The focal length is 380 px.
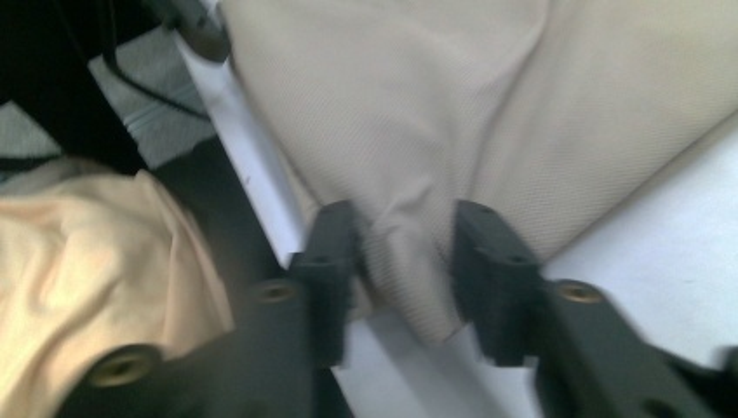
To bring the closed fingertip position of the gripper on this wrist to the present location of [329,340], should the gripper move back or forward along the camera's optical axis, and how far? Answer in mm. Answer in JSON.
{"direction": "back", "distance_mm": 39}

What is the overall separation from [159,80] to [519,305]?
1.416m

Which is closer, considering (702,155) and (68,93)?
(702,155)

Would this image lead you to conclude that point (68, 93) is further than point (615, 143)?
Yes

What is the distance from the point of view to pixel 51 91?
1.149 ft

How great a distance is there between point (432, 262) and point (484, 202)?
0.036 meters

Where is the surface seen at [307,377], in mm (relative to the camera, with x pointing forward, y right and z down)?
(49, -8, 22)

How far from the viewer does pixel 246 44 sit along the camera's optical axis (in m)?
0.157

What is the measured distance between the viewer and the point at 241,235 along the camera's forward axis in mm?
251

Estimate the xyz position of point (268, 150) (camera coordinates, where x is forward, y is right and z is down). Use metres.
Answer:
(0.160, -0.042, -0.024)

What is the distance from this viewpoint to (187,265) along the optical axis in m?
0.223

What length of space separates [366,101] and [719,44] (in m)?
0.142

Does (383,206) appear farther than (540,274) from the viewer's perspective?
Yes

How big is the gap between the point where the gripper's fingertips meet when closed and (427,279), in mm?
22

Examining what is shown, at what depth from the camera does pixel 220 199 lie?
26.9 cm

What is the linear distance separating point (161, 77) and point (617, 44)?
136.8 centimetres

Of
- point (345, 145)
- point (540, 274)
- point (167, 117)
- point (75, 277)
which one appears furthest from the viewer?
point (167, 117)

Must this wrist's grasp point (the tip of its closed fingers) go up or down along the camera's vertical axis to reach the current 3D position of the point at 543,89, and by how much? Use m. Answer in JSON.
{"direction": "up", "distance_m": 0.056}

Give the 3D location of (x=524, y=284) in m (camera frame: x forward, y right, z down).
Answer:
(0.069, 0.029, 0.014)

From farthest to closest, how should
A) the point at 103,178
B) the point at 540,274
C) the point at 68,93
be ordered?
1. the point at 68,93
2. the point at 103,178
3. the point at 540,274

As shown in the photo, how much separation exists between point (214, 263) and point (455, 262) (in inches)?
7.36

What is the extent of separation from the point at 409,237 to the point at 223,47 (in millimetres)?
125

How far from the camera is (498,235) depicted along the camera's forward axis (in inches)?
3.16

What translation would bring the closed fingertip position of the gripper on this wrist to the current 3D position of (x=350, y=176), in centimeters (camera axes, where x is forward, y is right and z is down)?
(0.1, -1.4, -1.6)

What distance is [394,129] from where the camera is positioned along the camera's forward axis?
0.423 feet

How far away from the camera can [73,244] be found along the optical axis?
0.695ft

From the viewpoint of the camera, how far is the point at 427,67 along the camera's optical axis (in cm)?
15.8
